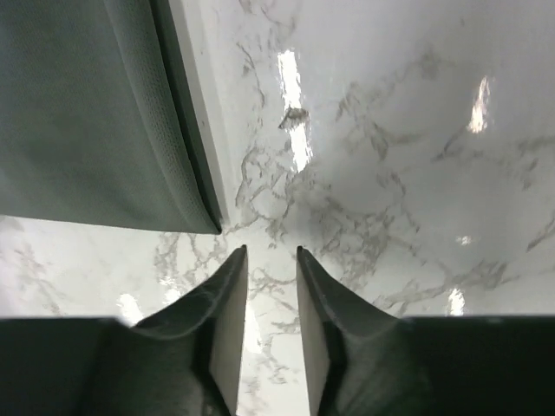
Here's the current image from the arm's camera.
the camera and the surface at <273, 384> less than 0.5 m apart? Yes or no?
yes
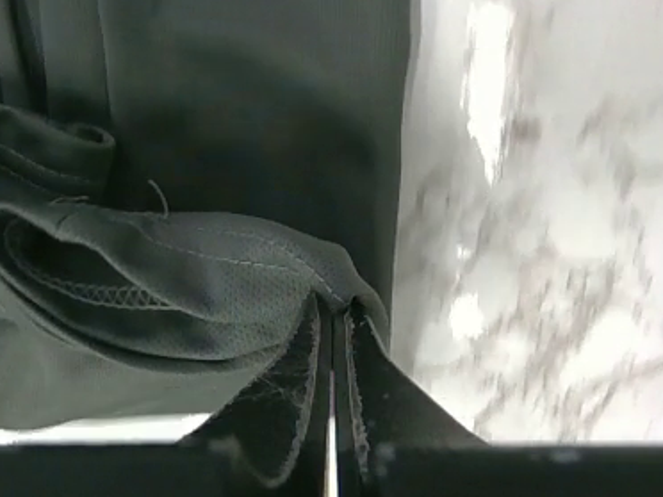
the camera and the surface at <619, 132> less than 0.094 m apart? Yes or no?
no
